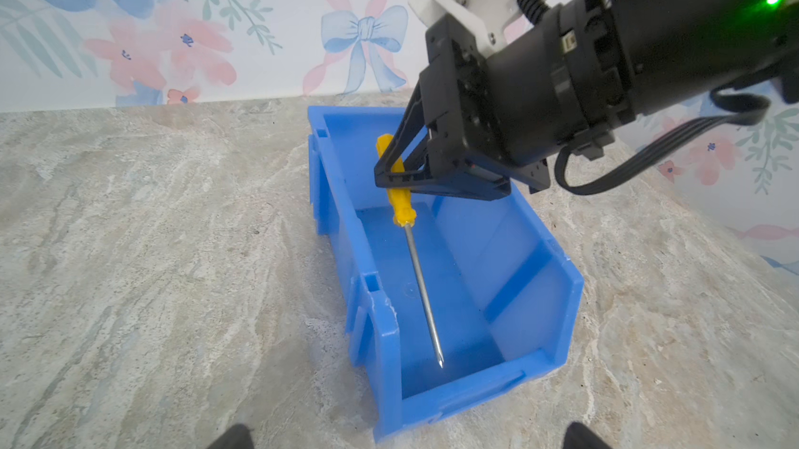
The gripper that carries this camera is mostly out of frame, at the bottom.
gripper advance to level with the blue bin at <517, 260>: 174 mm
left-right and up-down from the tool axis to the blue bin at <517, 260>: 93 mm to the right / 35 mm down
